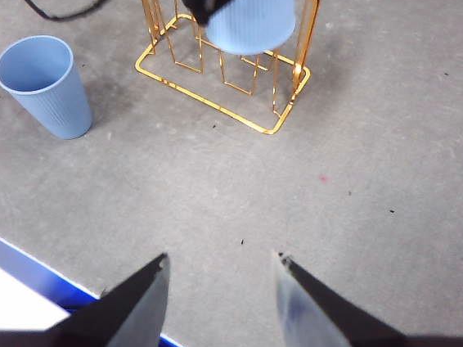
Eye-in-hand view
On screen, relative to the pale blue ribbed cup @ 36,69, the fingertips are lower.
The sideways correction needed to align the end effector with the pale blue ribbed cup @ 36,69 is 0.230 m to the left.
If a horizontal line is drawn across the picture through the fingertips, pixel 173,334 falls below it.
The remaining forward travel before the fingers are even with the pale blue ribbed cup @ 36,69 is 0.366 m.
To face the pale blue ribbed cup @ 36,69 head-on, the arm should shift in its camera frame up.
